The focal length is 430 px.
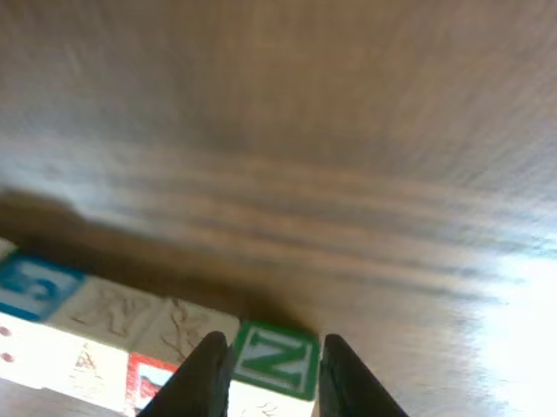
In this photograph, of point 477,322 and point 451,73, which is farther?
point 477,322

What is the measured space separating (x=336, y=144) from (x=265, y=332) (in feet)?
0.232

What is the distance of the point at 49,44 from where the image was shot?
5.02 inches

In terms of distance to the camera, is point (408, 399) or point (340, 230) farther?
point (408, 399)

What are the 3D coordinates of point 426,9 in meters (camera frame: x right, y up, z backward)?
(0.037, 0.050, -0.108)

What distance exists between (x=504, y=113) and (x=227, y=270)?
0.318ft

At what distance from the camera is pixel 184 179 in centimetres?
13.8

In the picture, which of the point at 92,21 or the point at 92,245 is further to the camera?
the point at 92,245

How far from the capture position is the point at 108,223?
0.150 m

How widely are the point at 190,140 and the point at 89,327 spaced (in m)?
0.068

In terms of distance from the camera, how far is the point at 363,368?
7.6cm

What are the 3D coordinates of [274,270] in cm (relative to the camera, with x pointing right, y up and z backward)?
(-0.1, -2.1, -14.6)

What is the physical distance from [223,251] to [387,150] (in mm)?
63

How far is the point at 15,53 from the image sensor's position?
13.1 centimetres

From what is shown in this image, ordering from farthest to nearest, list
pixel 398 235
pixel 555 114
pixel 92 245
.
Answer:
pixel 92 245, pixel 398 235, pixel 555 114

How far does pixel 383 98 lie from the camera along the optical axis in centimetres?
11.8

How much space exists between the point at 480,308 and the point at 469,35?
3.27 inches

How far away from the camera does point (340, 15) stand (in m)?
0.111

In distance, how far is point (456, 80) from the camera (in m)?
0.113

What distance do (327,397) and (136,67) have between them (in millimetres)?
103

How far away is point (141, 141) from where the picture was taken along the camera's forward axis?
0.444 feet

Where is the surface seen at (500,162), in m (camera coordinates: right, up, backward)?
(0.061, 0.013, -0.119)

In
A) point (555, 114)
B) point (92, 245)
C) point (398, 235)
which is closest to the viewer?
point (555, 114)
